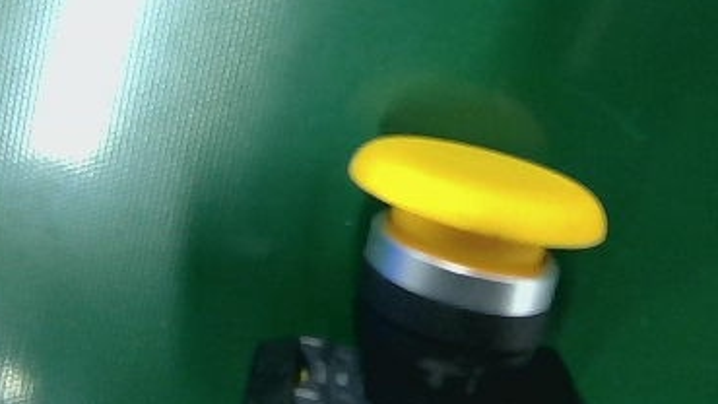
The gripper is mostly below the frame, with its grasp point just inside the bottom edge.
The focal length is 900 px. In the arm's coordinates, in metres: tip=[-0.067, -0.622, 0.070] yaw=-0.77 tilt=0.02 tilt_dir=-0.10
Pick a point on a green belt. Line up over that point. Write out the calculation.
Green belt: at (96, 41)
Going straight down, the gripper lands at: (420, 396)
Error right in the picture ~ -0.054 m
Error up in the picture ~ 0.064 m
Picture right, in the arm's axes = (cos(yaw), sin(yaw)) = (cos(-0.77), sin(-0.77)) = (0.718, -0.696)
Picture up, in the arm's axes = (-sin(yaw), cos(yaw)) = (0.696, 0.718)
Move = error right * picture right + error up * picture up = -0.054 * (0.718, -0.696) + 0.064 * (0.696, 0.718) = (0.006, 0.084) m
New position = tip + move = (-0.067, -0.622) + (0.006, 0.084) = (-0.061, -0.538) m
Length of the move = sqrt(0.006**2 + 0.084**2) = 0.084 m
Lined up to begin with (within 0.02 m)? 0.084 >= 0.02, so no
